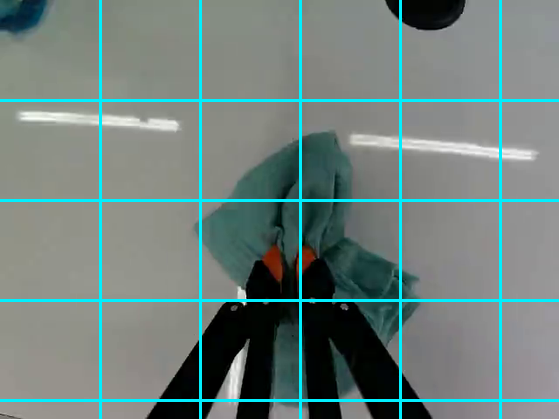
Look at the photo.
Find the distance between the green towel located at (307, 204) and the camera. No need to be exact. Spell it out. sixteen centimetres
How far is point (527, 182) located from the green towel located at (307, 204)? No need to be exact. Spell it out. twenty-four centimetres
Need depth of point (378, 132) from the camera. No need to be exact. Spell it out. twenty-one centimetres
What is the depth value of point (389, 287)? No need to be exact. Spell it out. nineteen centimetres
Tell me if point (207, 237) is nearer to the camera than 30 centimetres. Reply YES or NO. YES
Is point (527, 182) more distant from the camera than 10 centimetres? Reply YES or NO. YES
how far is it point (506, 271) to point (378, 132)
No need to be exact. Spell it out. nineteen centimetres
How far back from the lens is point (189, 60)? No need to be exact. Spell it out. twenty-one centimetres
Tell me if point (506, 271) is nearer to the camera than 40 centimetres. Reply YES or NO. YES
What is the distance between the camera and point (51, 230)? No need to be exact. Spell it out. nineteen centimetres
